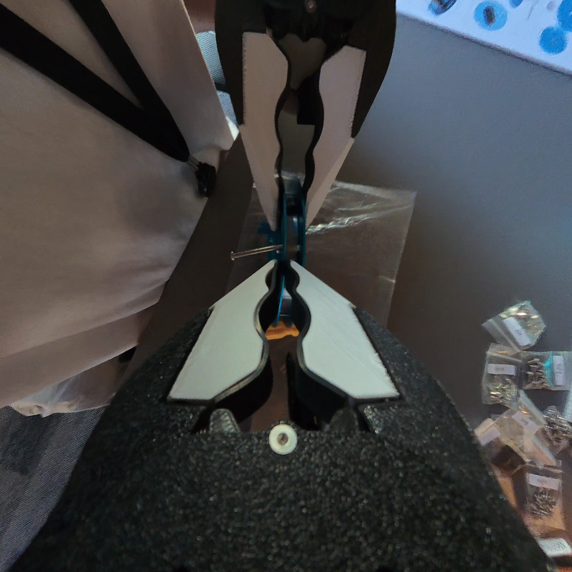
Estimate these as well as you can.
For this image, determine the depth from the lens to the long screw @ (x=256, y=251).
7 in
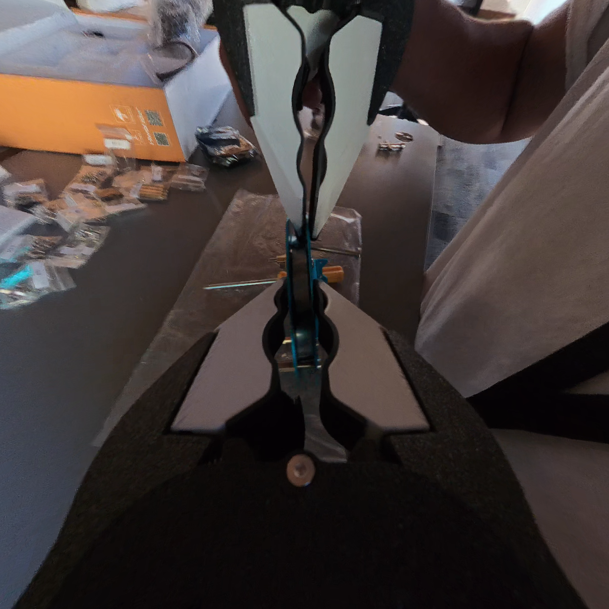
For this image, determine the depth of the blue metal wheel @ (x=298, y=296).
5 in
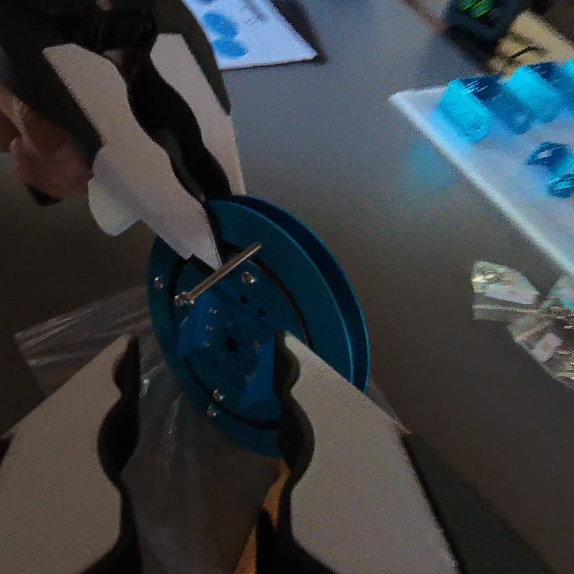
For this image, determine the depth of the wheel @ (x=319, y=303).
7 in
